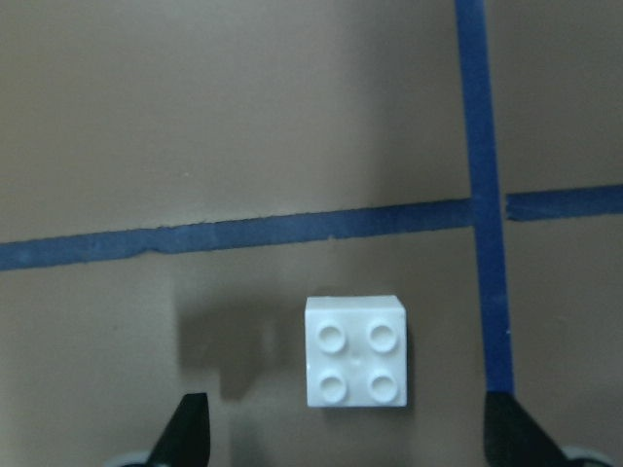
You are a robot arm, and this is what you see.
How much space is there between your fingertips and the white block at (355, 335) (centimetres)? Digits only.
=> 2.6
